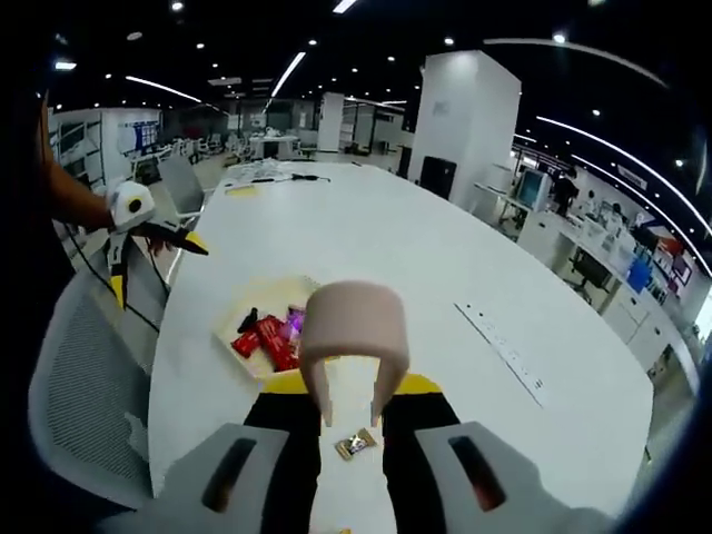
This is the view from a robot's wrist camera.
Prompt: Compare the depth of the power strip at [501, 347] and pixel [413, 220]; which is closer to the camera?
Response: The power strip at [501, 347].

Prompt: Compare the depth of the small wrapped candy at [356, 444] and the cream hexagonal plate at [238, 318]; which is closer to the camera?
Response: The small wrapped candy.

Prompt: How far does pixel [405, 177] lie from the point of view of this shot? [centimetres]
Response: ~349.6 centimetres.

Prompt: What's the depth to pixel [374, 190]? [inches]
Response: ~45.1 inches.

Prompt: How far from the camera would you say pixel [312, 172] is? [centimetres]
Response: ~134.2 centimetres.

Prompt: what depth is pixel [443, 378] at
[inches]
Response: ~12.4 inches.

